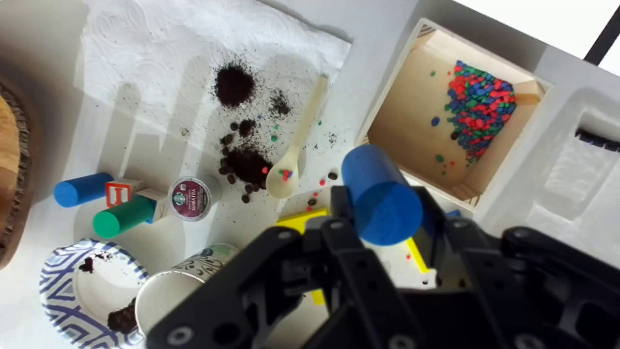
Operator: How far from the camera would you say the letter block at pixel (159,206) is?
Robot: 41.5 cm
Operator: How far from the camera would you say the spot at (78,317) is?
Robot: 45.9 cm
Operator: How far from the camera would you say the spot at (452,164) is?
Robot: 38.6 cm
